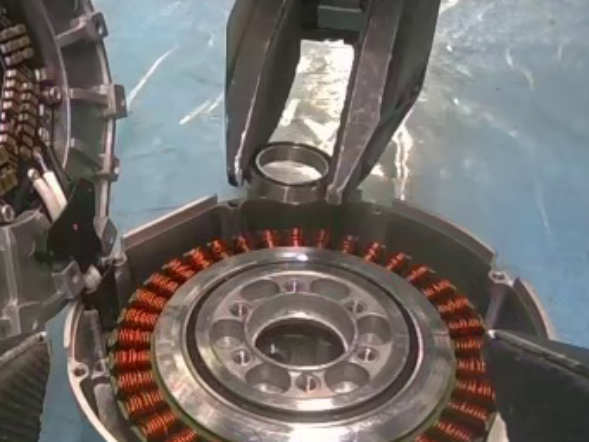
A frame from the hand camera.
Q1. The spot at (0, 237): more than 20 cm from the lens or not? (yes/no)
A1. no

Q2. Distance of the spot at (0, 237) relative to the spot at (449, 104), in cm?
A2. It comes to 21.4 cm.

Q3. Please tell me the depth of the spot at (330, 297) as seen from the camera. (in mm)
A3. Maybe 150 mm.

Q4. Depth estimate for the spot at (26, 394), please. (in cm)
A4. 8.9 cm.

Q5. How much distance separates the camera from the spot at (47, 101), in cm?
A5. The camera is 14.0 cm from the spot at (47, 101).

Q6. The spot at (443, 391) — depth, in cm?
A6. Somewhere near 12.7 cm.

